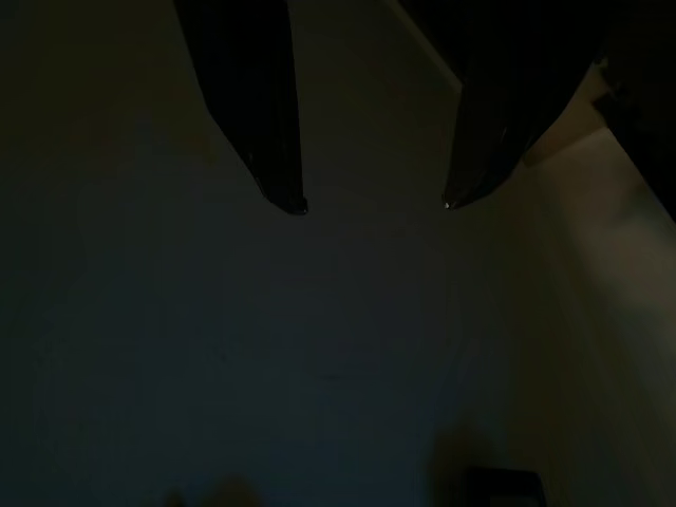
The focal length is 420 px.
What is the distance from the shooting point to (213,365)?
17.1cm

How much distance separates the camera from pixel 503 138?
7.6cm

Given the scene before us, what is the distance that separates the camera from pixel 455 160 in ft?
0.339

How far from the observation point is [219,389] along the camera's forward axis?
168mm

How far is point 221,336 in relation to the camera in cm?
18.0

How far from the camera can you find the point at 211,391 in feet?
0.543
